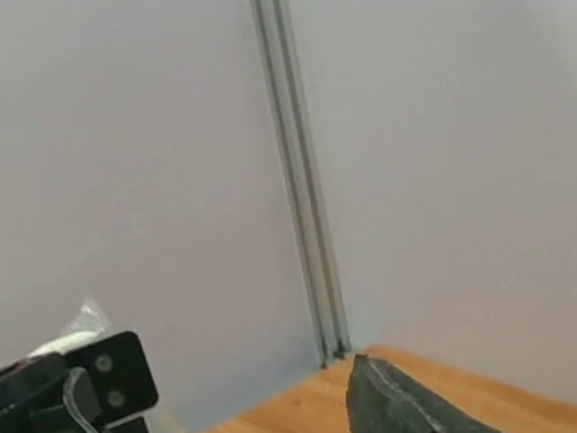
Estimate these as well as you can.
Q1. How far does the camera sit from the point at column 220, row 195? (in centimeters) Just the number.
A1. 91.6

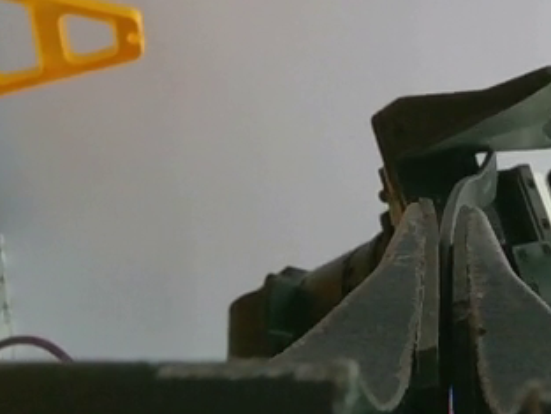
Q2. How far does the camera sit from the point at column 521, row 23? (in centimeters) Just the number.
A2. 75.4

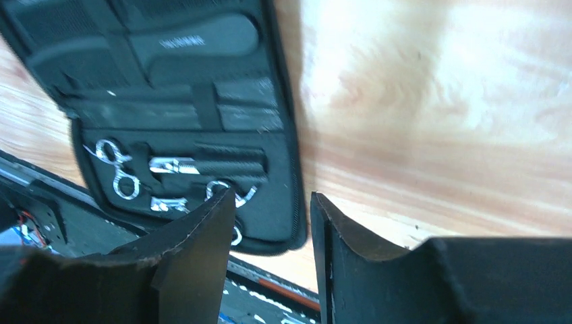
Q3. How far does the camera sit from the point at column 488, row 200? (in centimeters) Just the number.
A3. 14.9

